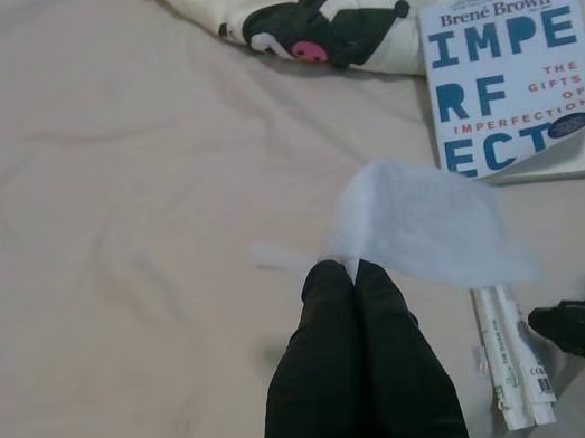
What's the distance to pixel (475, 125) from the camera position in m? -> 0.410 metres
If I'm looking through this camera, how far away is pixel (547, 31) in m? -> 0.422 metres
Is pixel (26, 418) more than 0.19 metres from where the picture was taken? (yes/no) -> Yes
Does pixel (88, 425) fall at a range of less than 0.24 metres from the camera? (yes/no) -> No
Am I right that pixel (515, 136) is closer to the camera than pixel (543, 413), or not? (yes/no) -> No
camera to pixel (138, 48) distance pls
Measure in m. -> 0.618 metres
